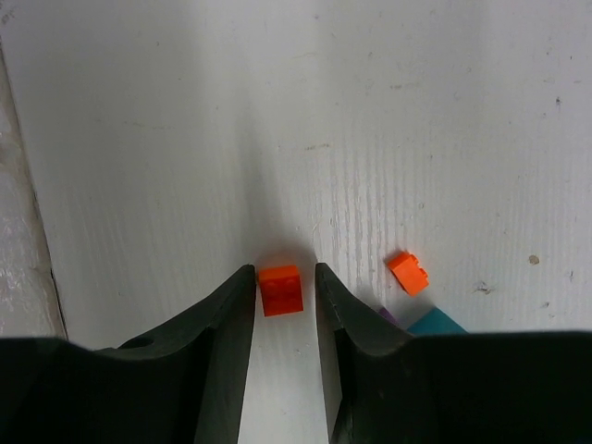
Work out how far the spot at <268, 94> is from the spot at <133, 167>. Answer in centimetres. Leave out the unit.
=> 5.8
Work out how far the spot at <258, 214> is from the spot at <66, 88>. Answer in centimetres. Leave out the unit.
=> 8.2
Work out how far the spot at <579, 74> is from the spot at <499, 143>. Answer in centimetres. Leave out the unit.
=> 4.4
What depth would a depth sensor at the camera report for the spot at <258, 214> (centimetres)? Leave out the unit.
=> 14.7
Which of the spot at <213, 374> and the spot at <66, 88> is at the greater distance from the camera?
=> spot at <66, 88>
How far is the spot at <268, 94> from me, looking through this camera (centimetres)? Leave out the unit.
=> 13.8
How far is the spot at <133, 167> from me, looking through this camera (centimetres)? Leave out the unit.
=> 13.7
I'd like the distance from the camera to the spot at <499, 143>. Answer in centimetres. Leave out the unit.
=> 15.3
